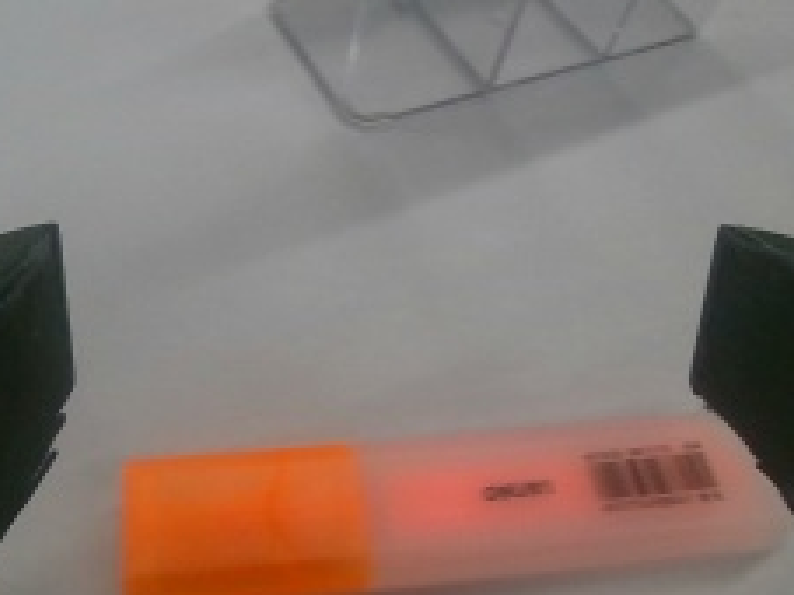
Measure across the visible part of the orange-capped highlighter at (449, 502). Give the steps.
Actual size ≈ 2.3 cm
Endpoints: (444, 438), (455, 578)
Size in pixels = sqrt((455 - 444)^2 + (578 - 438)^2) = 140 px
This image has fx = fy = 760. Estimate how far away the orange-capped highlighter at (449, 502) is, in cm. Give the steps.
Depth = focal length * actual size / size in pixels = 760 * 2.3 / 140 = 12.5 cm
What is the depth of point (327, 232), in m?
0.180
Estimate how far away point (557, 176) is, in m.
0.198
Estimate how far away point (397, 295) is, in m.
0.171
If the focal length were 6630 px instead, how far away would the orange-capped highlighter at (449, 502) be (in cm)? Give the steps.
Depth = focal length * actual size / size in pixels = 6630 * 2.3 / 140 = 108.9 cm
